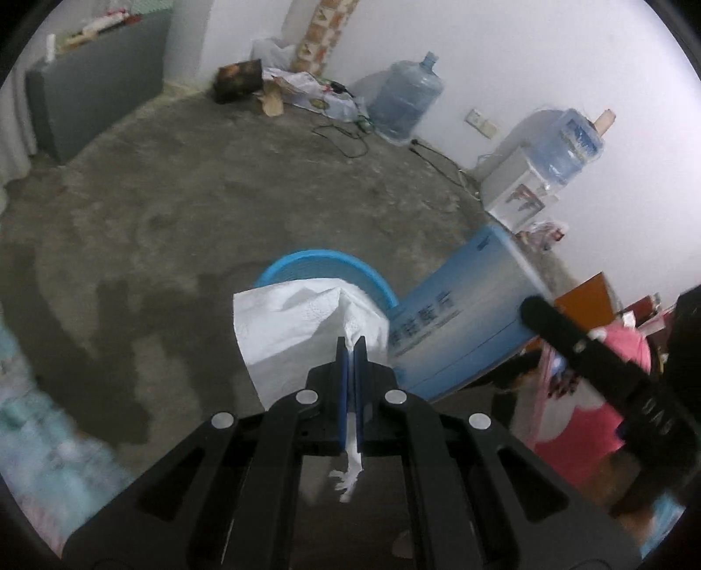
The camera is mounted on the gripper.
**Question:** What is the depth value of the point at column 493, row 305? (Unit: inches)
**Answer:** 5.5

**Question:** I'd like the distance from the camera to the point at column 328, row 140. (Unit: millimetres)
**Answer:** 962

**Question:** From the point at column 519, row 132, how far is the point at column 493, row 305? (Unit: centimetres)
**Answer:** 145.9

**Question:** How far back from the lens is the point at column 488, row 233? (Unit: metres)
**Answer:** 0.150

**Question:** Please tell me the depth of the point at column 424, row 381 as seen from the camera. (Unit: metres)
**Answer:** 0.175

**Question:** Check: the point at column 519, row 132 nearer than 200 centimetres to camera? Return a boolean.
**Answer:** True

